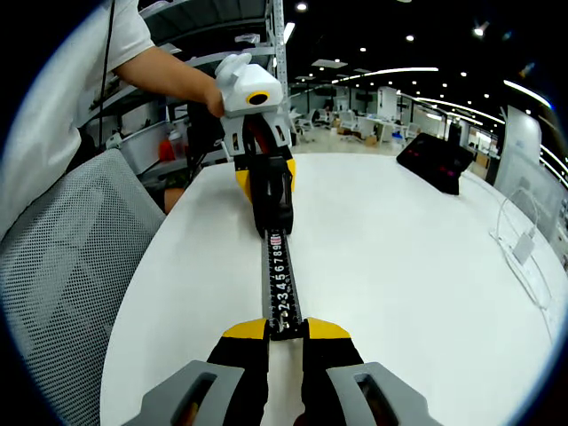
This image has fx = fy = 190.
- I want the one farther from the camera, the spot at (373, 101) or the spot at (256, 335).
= spot at (373, 101)
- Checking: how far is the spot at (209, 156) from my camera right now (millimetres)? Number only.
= 978
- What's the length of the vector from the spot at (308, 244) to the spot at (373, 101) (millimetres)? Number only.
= 6333
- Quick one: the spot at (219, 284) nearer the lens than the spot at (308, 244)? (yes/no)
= Yes
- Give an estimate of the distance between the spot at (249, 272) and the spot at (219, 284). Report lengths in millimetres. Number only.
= 33
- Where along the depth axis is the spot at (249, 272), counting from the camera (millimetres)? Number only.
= 181
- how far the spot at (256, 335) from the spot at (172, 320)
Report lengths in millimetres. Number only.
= 105
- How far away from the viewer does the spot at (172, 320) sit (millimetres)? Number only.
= 130
